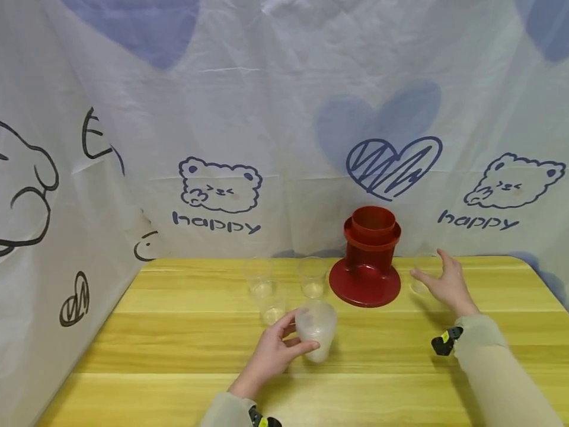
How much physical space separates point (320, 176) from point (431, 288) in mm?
323

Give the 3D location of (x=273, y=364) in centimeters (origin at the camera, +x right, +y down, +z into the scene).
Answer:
(-1.6, 26.3, 47.2)

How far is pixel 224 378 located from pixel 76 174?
499 mm

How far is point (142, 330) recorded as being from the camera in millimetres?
654

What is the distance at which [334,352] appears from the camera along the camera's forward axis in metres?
0.58

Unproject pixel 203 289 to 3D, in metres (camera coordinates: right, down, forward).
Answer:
(-0.192, 0.204, 0.739)

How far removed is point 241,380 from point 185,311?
27.0 cm

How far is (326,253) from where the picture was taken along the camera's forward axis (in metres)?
0.79

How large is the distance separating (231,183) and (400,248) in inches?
18.37

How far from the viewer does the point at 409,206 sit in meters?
0.66

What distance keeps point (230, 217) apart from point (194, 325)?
0.27 m

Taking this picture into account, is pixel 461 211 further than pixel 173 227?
No

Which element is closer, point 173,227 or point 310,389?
point 310,389

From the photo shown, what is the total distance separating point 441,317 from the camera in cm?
61.2

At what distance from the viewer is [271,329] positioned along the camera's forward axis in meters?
0.51

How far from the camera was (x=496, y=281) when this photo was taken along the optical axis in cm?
66.8

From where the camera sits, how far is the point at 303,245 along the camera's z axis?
772 mm

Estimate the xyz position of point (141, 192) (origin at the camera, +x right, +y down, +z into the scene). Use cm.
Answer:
(-31.0, -4.9, 68.2)

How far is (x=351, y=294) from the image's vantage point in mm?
722

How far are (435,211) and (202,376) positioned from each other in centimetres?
60.9

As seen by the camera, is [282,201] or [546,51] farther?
[282,201]
